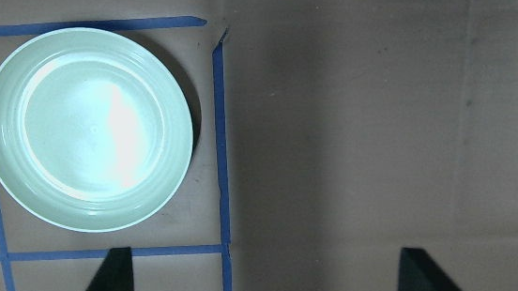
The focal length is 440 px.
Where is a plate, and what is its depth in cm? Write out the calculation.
Location: (87, 127)
Edges: (87, 28), (87, 231)
Apparent span = 231 - 28 = 203 px
Real span ≈ 19.9 cm
Distance from the camera = focal length · real span / apparent span = 440 · 19.9 / 203 = 43.1 cm
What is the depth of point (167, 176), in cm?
43.2
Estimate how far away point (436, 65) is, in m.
0.421
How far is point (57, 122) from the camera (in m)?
0.426
